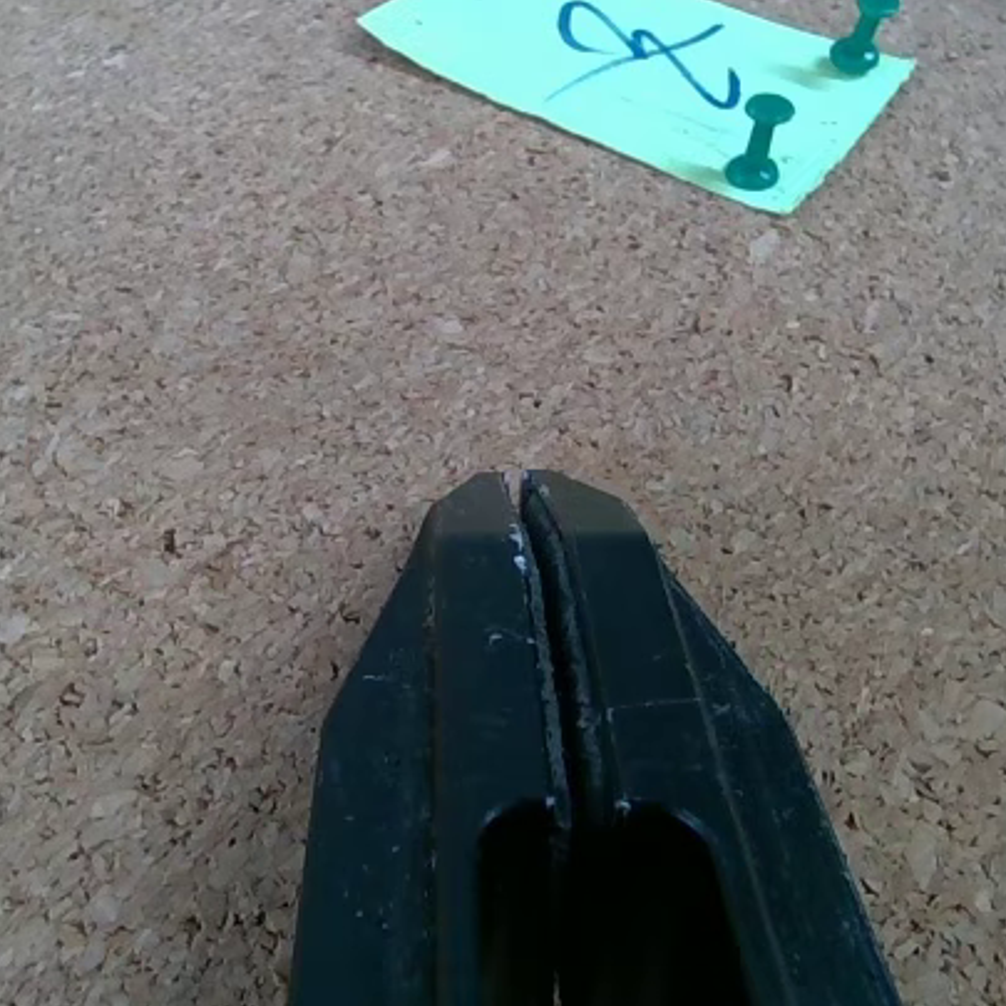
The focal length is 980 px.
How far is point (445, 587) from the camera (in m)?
0.077
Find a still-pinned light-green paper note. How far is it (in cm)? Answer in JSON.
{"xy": [480, 26], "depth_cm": 17.2}
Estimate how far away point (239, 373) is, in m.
0.120
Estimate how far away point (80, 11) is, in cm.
17.5
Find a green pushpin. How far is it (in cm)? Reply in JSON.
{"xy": [751, 170], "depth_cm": 14.6}
